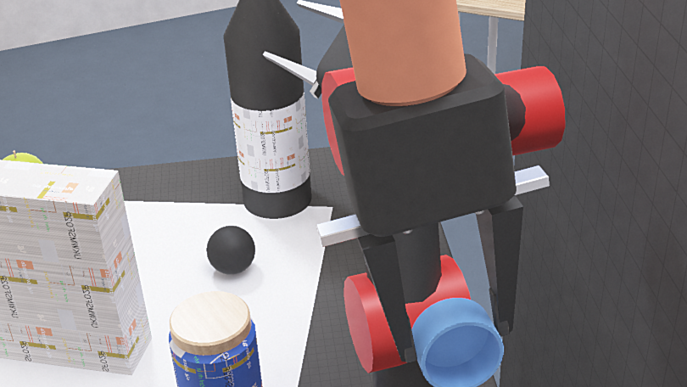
(1) Between the bottle at x=267, y=104 and the box at x=54, y=266, what's closest to the camera? Use a full sentence.
Solution: Of the bottle at x=267, y=104 and the box at x=54, y=266, the camera is closer to the box.
(2) Of the two, the spot at x=424, y=114 and the spot at x=146, y=237, which is closest to the camera? Use a full sentence.
Solution: The nearer to the camera, of the spot at x=424, y=114 and the spot at x=146, y=237, is the spot at x=424, y=114.
(3) What depth does the camera see the spot at x=636, y=55 at? Round it. Use a full sentence.
Solution: Looking through the camera, the spot at x=636, y=55 is about 37 inches away.
(4) Q: distance between the bottle at x=267, y=104 and the spot at x=28, y=272? Round it. Use a full sentence.
Solution: As the crow flies, the bottle at x=267, y=104 to the spot at x=28, y=272 is 13 inches.
